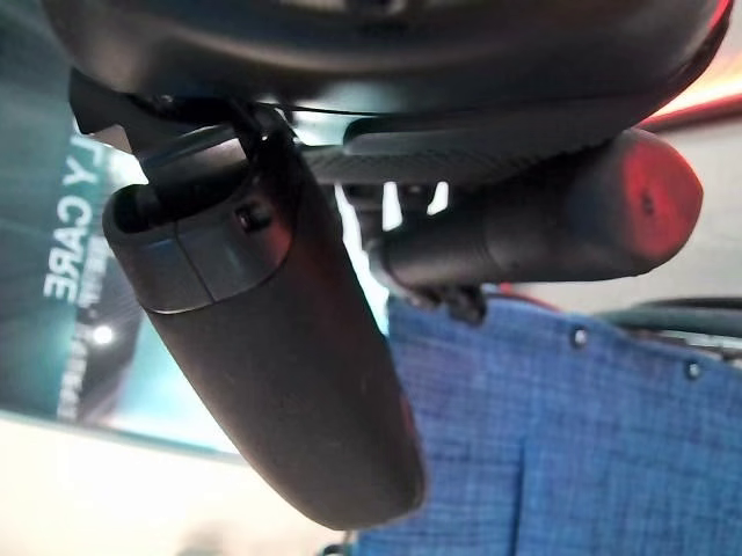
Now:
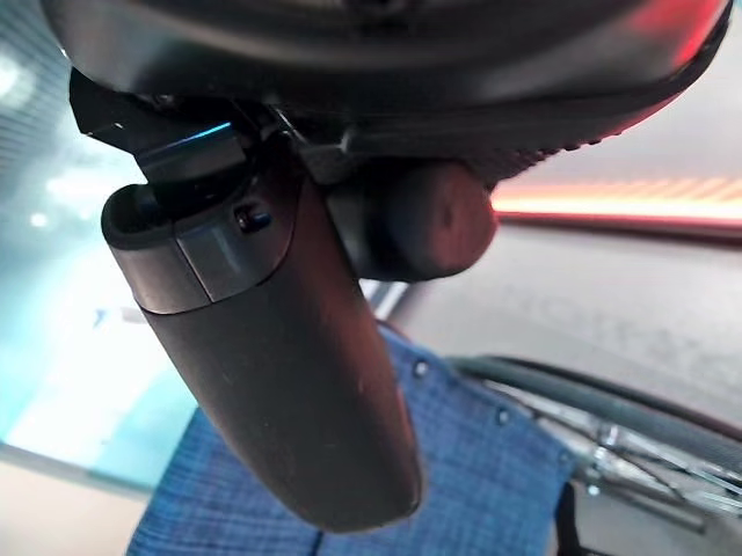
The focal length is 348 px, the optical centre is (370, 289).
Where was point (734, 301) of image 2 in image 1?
out of view
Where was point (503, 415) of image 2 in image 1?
[693, 368]
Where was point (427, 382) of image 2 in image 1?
[590, 350]
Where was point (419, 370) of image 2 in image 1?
[578, 338]
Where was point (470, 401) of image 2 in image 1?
[648, 360]
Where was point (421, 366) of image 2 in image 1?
[579, 334]
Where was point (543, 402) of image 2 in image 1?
[741, 343]
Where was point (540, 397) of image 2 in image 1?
[737, 339]
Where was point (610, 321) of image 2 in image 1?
out of view
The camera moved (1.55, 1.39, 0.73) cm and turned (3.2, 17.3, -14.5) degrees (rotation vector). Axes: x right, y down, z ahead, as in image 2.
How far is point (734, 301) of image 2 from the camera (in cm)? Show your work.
In image 1: out of view, so can't triangulate
Depth ≈ 59.7 cm
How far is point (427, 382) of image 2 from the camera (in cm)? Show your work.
In image 1: (590, 350)
Lens distortion: small
With the camera's turn undone = (590, 350) rotated by (-3.2, -17.3, 14.5) degrees = (445, 397)
Disparity in x = 445 - 427 = 18 px
Pixels from centre = 445 - 370 = 75 px
Depth = (focal length * move right - pixels from centre * move ahead) / disparity = (348 * 1.55 - 75 * 0.73) / 18 = (539.4 - 54.75) / 18 = 484.65 / 18 = 26.9 cm
